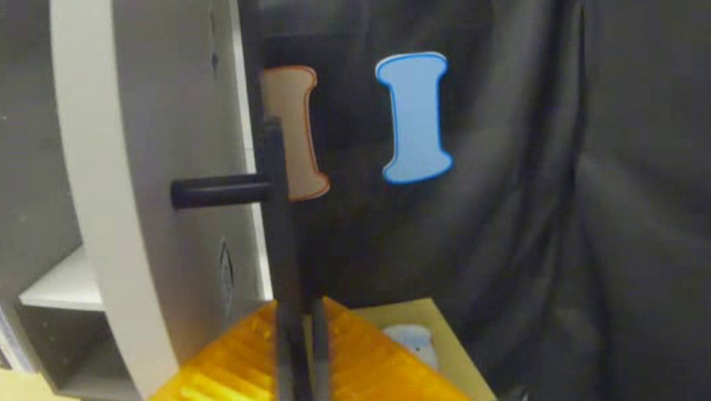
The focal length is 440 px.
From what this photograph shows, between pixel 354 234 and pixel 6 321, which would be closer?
pixel 6 321

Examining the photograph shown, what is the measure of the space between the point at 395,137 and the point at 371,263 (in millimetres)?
355

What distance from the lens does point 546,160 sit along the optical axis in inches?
41.33

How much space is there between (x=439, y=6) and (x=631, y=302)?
0.942 m

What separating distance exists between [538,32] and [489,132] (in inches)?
11.96

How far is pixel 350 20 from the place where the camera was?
2.747 feet

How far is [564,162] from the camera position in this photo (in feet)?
3.485

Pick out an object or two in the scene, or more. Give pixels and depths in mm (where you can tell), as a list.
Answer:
- light shelf [68,289]: 522 mm
- short black cylindrical handle [220,191]
- tall dark cabinet [6,105]: 461 mm
- black cloth booth wall [700,105]

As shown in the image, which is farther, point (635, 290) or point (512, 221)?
point (512, 221)

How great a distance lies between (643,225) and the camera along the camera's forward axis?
0.876m

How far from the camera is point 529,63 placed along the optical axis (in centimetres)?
94.6

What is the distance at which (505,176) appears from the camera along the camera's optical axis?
1042 millimetres

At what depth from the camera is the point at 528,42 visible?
3.053 feet

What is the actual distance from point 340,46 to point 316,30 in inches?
2.50

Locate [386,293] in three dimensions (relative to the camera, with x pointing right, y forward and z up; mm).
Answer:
(83, 1110, -274)

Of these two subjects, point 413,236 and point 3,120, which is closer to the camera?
point 3,120

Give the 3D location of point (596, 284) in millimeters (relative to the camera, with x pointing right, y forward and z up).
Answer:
(671, 1077, -291)

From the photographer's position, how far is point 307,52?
33.20 inches
